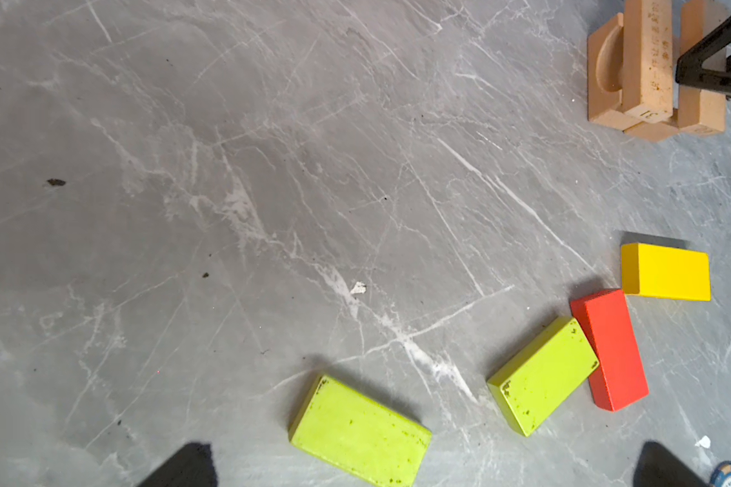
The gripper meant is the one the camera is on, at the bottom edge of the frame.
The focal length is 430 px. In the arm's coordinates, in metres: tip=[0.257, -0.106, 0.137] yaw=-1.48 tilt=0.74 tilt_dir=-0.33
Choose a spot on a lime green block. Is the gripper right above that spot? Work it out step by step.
Lime green block: at (360, 435)
Going straight down, the gripper lands at: (334, 389)
Offset right in the image ≈ 0.012 m
Offset up in the image ≈ -0.019 m
Image right, in the arm's axes = (cos(yaw), sin(yaw)) = (cos(-1.48), sin(-1.48)) = (0.091, -0.996)
Image up, in the arm's axes = (-sin(yaw), cos(yaw)) = (0.996, 0.091)
Move = offset right × image right + offset up × image up = 0.012 × (0.091, -0.996) + (-0.019) × (0.996, 0.091) = (-0.018, -0.014) m
Goal = tip + move = (0.257, -0.106) + (-0.018, -0.014) = (0.239, -0.120) m
Distance to move = √((-0.018)² + (-0.014)²) = 0.023 m
Lined up (within 0.02 m)? 0.023 ≥ 0.02, so no
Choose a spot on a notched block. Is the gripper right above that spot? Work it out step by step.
Notched block: at (606, 68)
Going straight down, the gripper lands at: (334, 389)
Offset right in the image ≈ 0.170 m
Offset up in the image ≈ 0.177 m
Image right, in the arm's axes = (cos(yaw), sin(yaw)) = (cos(-1.48), sin(-1.48)) = (0.091, -0.996)
Image up, in the arm's axes = (-sin(yaw), cos(yaw)) = (0.996, 0.091)
Move = offset right × image right + offset up × image up = 0.170 × (0.091, -0.996) + 0.177 × (0.996, 0.091) = (0.192, -0.153) m
Goal = tip + move = (0.257, -0.106) + (0.192, -0.153) = (0.449, -0.259) m
Distance to move = √(0.192² + (-0.153)²) = 0.246 m
Lined up (within 0.02 m)? 0.246 ≥ 0.02, so no
